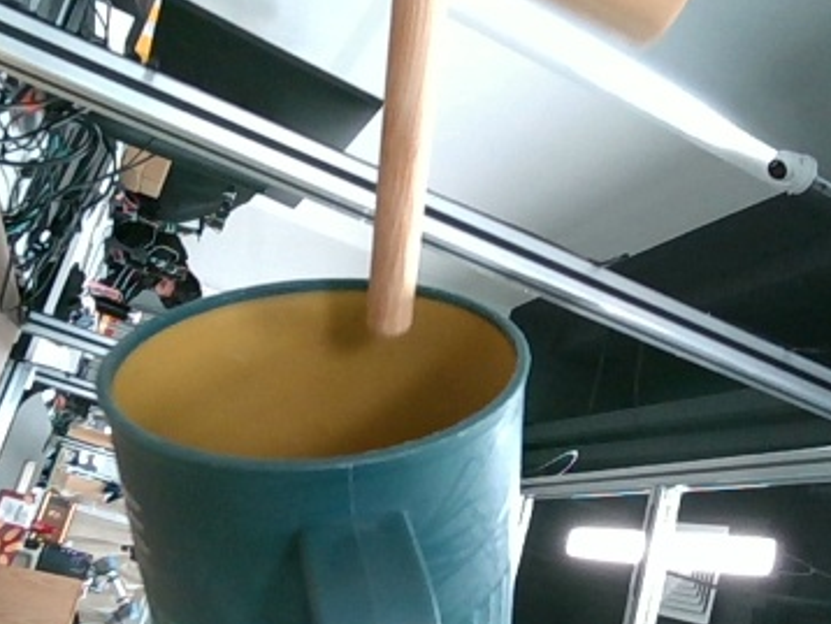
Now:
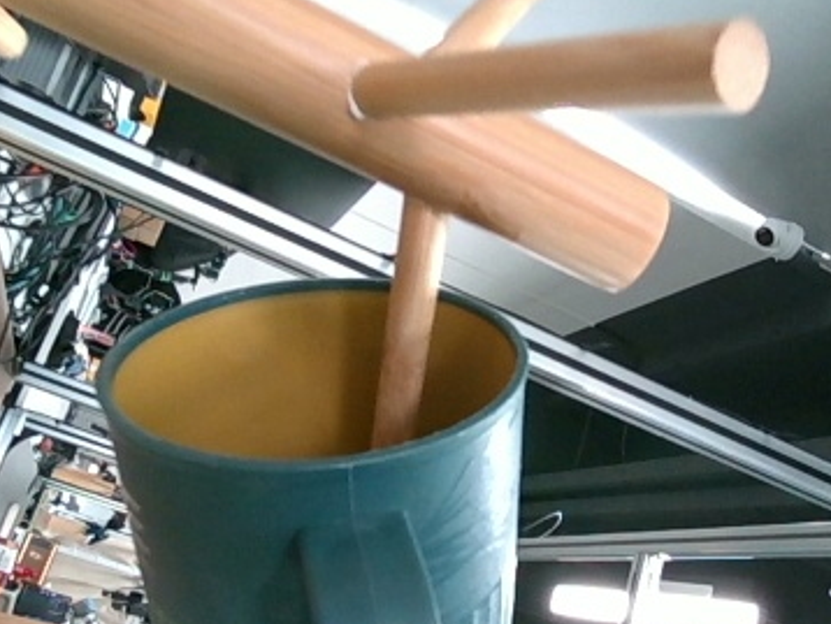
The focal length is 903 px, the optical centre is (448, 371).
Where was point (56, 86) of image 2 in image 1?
[41, 2]
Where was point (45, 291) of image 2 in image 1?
[46, 236]
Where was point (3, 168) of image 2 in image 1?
out of view
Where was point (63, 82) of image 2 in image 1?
out of view
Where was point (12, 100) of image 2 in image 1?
out of view
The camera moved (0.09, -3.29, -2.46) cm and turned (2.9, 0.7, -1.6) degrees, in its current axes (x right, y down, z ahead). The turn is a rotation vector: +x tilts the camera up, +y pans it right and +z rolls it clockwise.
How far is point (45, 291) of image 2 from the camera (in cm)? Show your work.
Same point in image 1: (46, 236)
Lens distortion: small
With the camera's turn undone = (46, 236) rotated by (-2.9, -0.7, 1.6) degrees = (39, 271)
Shift in y = 271 − 291 = -20 px
Pixels from centre = 271 − 371 = -100 px
Depth = (focal length × move down − pixels from centre × move ahead) ÷ shift = (903 × (-3.29) − (-100) × (-2.46)) ÷ (-20) = (-2970.87 − 246) ÷ (-20) = -3216.87 ÷ (-20) = 160.8 cm
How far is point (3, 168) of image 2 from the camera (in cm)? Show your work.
Same point in image 1: out of view, so can't triangulate
Depth ≈ 98.1 cm
